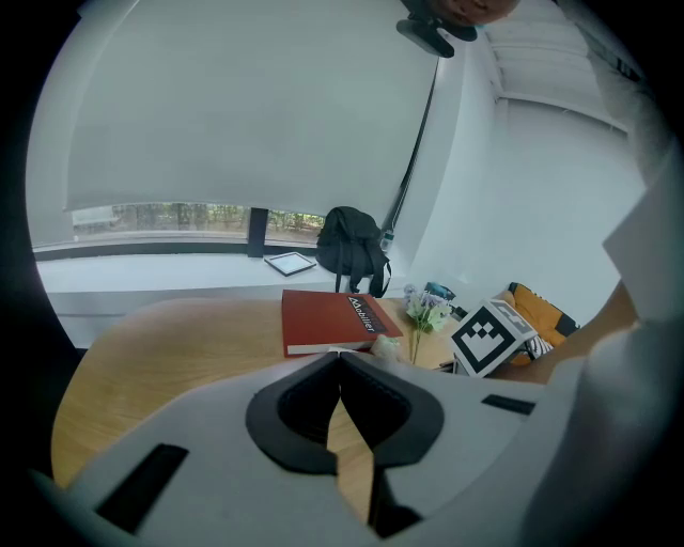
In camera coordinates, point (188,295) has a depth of thirty-nine centimetres.
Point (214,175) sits forty-three centimetres from the camera.
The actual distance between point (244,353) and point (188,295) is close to thirty-four centimetres.
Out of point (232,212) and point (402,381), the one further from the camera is point (232,212).
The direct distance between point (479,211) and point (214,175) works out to two hundred nineteen centimetres.
